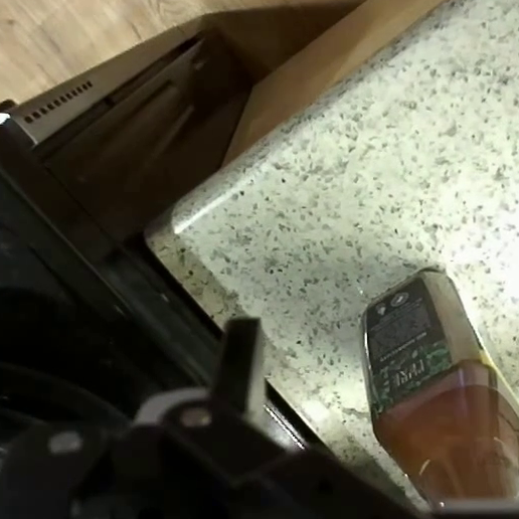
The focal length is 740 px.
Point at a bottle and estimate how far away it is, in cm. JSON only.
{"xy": [452, 421], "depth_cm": 31.1}
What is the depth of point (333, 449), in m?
0.484
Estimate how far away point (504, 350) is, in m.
0.462
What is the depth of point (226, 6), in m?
1.175
